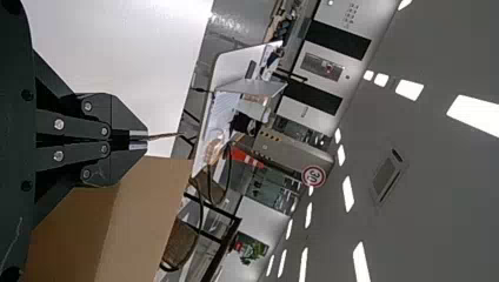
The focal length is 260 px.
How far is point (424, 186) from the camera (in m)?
2.93
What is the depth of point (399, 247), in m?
2.90
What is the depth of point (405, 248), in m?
2.80
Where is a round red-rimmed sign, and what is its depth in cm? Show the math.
Position in the image: (314, 173)
Edge pixels: (302, 172), (325, 179)
Span in pixels = √((325 - 302)² + (179 - 172)²) = 24 px
True span ≈ 48.1 cm
Depth = focal length · true span / span in pixels = 260 · 48.1 / 24 = 521.1 cm
